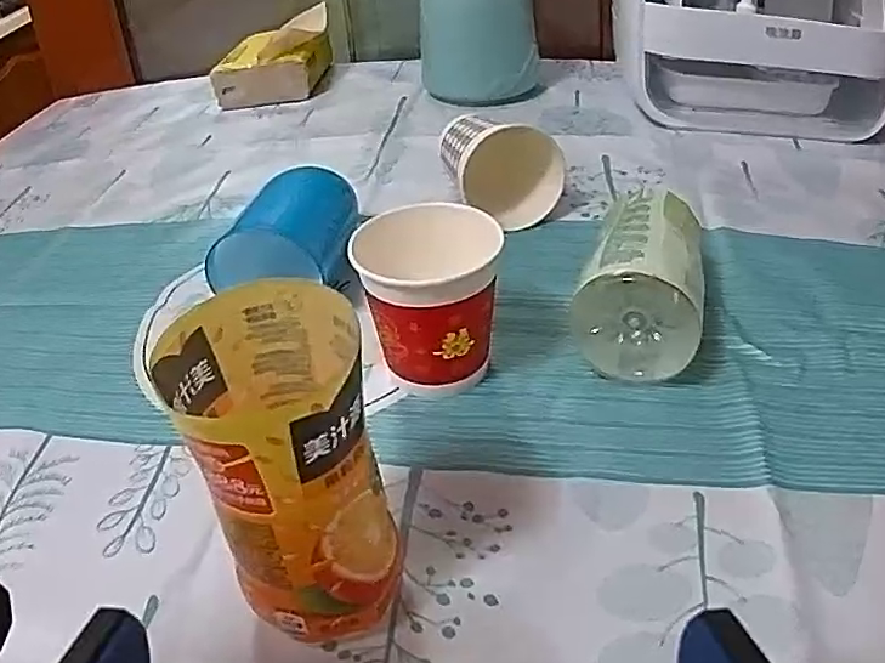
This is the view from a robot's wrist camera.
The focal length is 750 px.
Query: Suppose the image were accidentally flipped horizontally. Would the orange juice bottle-shaped cup at (259, 378) then show up to the right or left of the red paper cup at (426, 262)?
(A) right
(B) left
Result: A
Query: If the orange juice bottle-shaped cup at (259, 378) and the blue cup at (299, 224) were towed in a line straight toward the camera, would the blue cup at (299, 224) be in front?
(A) yes
(B) no
Result: B
Query: Which way should I push the red paper cup at (426, 262) to get it closer to the orange juice bottle-shaped cup at (259, 378): left or right, from the camera's view?
(A) left
(B) right
Result: A
Query: In a vertically flipped version of this photo, is the blue cup at (299, 224) on the right or left?
(A) left
(B) right
Result: A
Query: If they were matching objects, which would take up fewer pixels in this wrist-camera shot, the orange juice bottle-shaped cup at (259, 378) or the blue cup at (299, 224)?
(A) the blue cup
(B) the orange juice bottle-shaped cup
Result: A
